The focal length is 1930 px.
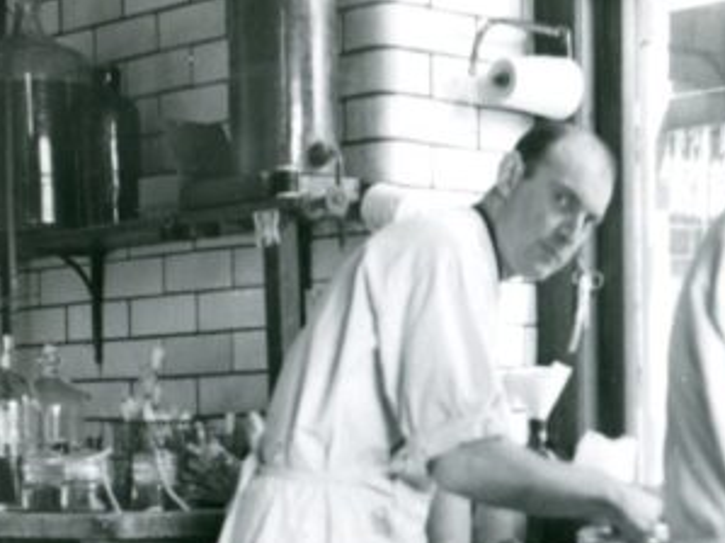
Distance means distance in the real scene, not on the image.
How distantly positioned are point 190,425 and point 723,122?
4.12ft

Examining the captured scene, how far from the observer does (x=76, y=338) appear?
477cm

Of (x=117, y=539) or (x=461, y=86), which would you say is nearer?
(x=117, y=539)

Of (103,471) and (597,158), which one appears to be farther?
(103,471)

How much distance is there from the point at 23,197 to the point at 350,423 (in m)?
1.62

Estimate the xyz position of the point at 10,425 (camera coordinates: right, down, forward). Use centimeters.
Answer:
(-73, 32, 409)

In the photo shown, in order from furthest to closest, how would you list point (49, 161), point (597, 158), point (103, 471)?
point (49, 161) → point (103, 471) → point (597, 158)

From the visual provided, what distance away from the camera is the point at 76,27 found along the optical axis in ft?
15.8

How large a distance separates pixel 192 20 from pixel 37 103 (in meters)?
0.40

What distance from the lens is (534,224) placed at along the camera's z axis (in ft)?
10.0

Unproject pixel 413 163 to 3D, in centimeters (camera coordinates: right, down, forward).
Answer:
(11, -22, 399)

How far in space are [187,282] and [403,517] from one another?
1.42 m

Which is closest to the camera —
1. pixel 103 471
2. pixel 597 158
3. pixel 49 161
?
pixel 597 158

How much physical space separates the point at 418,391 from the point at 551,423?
3.81 feet

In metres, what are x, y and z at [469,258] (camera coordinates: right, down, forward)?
(0.17, -0.02, 3.02)

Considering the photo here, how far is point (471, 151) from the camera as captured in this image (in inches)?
161

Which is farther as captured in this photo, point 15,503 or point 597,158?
point 15,503

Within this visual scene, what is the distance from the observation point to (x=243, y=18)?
12.9 feet

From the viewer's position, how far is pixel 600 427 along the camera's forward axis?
408 centimetres

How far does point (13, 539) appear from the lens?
12.3 ft

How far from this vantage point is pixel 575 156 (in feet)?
9.89

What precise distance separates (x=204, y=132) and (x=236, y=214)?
286 mm

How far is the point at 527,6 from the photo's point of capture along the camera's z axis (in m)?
4.21
